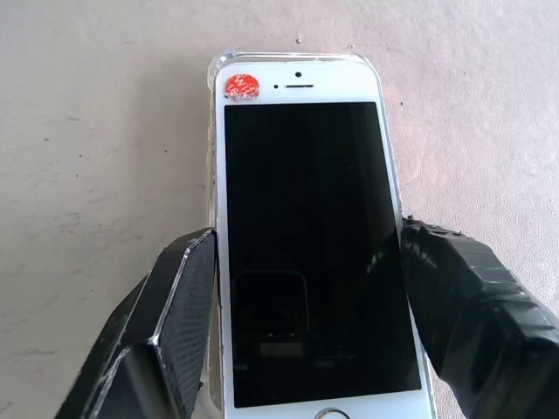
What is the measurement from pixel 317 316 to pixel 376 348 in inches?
0.71

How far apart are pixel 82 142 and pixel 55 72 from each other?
3.2 cm

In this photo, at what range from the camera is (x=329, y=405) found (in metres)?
0.09

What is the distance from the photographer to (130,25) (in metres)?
0.13

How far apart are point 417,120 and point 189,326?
108 mm

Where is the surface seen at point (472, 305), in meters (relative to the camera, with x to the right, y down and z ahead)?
(0.037, 0.018, 0.064)

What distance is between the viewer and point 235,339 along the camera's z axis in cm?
9.2

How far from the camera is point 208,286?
3.55 inches

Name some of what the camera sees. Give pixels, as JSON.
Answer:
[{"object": "white smartphone", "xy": [307, 236]}]

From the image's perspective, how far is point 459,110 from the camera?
0.13 metres

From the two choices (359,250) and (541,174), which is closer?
(359,250)

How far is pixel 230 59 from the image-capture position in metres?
0.12

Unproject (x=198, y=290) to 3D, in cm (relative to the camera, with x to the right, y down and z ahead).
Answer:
(-1.8, 1.9, 8.1)

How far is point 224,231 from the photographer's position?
10.3cm

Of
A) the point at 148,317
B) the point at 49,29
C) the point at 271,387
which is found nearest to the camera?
the point at 148,317

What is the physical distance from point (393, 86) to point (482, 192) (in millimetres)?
51

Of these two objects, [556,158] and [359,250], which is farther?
[556,158]

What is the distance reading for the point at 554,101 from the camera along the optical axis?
134 millimetres
